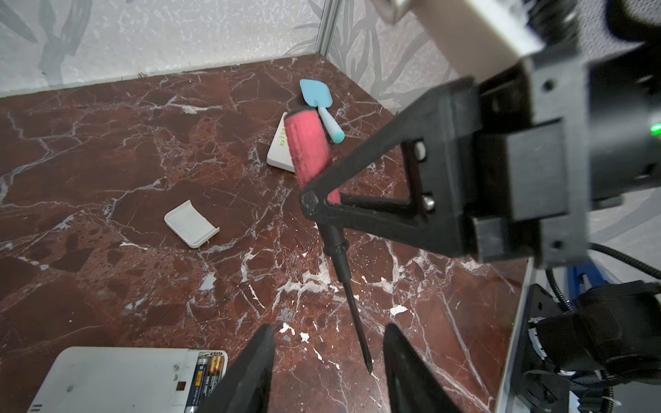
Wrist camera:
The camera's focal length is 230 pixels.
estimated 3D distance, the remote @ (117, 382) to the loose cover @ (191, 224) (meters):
0.15
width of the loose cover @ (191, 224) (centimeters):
4
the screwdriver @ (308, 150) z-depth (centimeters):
12
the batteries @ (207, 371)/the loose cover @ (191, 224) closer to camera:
batteries
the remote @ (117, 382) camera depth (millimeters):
195
